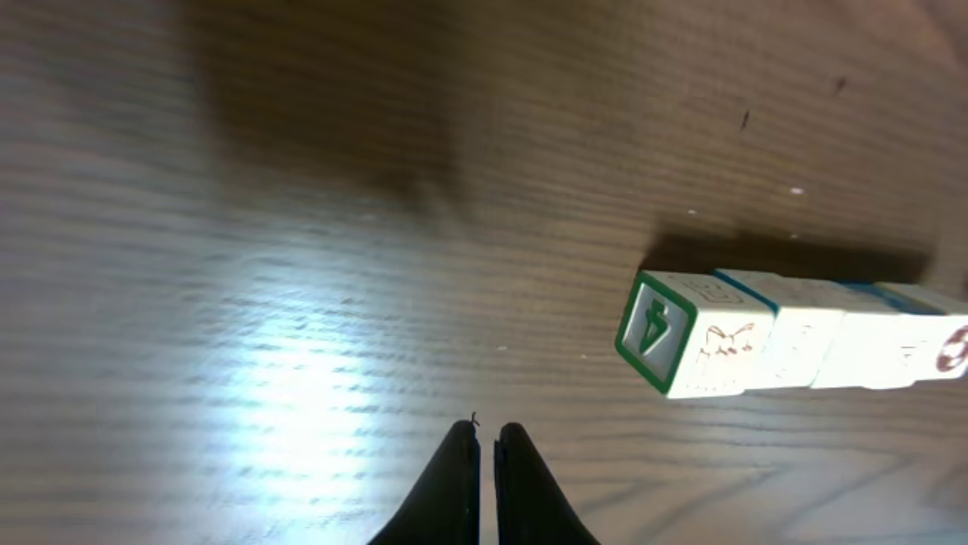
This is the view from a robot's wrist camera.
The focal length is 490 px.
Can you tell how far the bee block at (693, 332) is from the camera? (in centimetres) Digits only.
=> 14
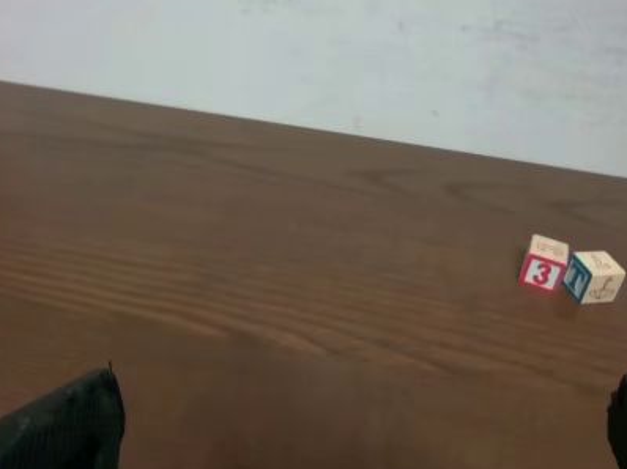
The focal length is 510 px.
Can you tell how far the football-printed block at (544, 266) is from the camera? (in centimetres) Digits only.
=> 39
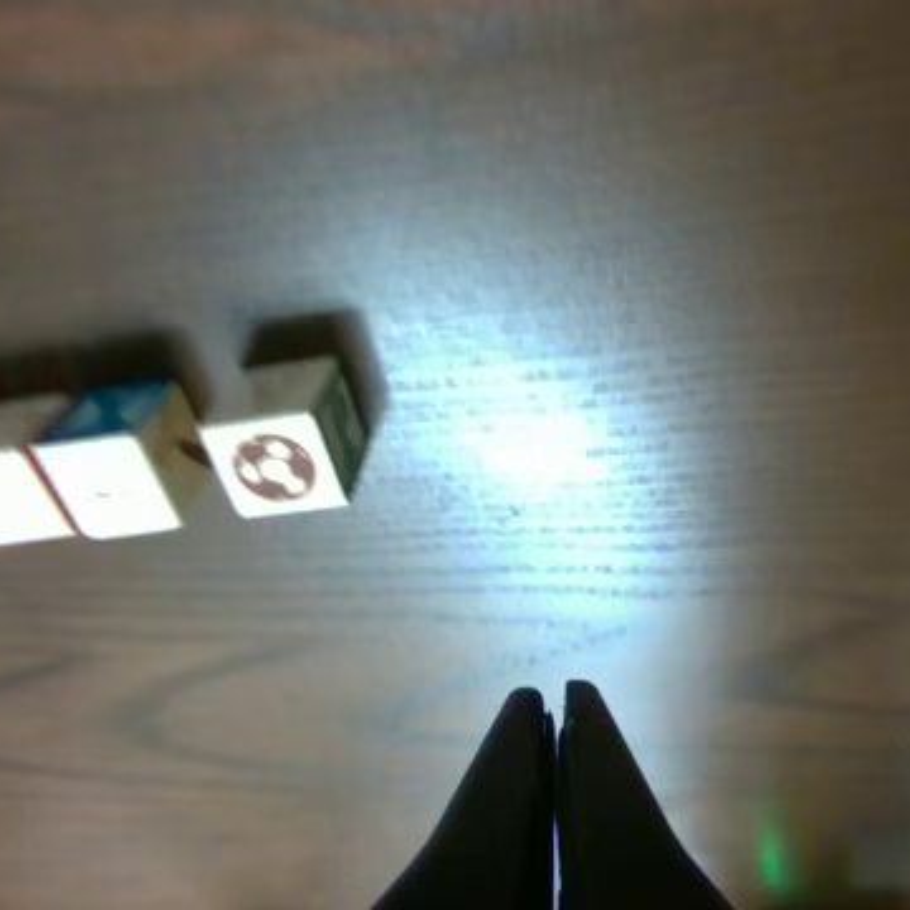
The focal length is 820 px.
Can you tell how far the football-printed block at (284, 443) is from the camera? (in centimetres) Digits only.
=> 20
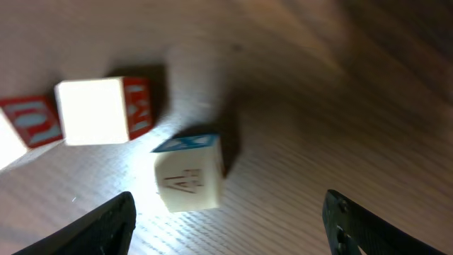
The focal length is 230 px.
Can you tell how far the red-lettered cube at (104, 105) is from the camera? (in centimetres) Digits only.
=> 10
